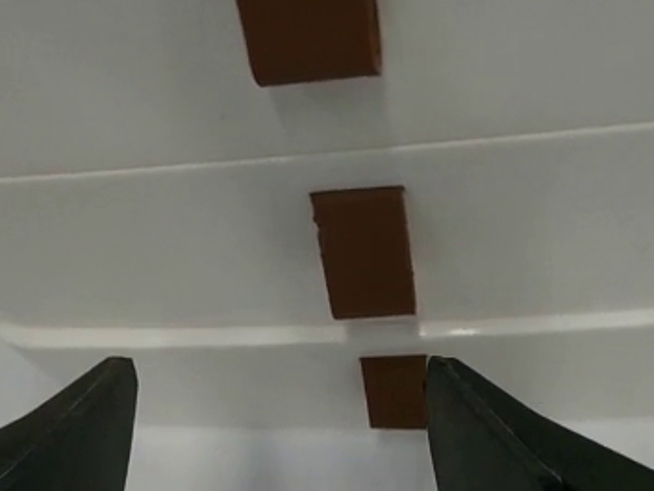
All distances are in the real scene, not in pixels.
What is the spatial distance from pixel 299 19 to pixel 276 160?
4.2 centimetres

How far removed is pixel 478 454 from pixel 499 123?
0.197 ft

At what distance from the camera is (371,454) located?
0.255 metres

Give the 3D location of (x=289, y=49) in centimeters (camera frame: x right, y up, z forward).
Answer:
(-0.6, 3.0, 11.1)

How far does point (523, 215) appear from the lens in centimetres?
16.0

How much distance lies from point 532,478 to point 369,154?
0.074 metres

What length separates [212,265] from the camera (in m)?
0.182

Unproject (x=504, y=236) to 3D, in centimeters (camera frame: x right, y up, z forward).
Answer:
(4.0, 0.2, 16.7)

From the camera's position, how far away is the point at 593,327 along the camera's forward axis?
0.196 metres

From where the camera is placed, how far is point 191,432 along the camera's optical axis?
269 mm

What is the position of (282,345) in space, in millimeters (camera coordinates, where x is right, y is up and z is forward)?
(-13, -29, 209)

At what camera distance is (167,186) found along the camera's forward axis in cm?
15.5

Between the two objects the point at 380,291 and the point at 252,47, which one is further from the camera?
the point at 380,291

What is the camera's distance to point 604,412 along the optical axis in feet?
0.802

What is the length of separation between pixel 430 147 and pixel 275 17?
0.150 ft

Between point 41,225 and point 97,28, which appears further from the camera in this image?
point 41,225

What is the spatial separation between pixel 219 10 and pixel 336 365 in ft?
0.421

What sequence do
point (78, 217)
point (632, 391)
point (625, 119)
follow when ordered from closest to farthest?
point (625, 119), point (78, 217), point (632, 391)

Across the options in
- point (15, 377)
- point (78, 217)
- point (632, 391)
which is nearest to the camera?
point (78, 217)

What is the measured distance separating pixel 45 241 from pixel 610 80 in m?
0.130

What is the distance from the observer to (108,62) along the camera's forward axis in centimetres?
12.6

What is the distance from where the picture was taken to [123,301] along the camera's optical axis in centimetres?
20.0

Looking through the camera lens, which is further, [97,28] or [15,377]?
[15,377]
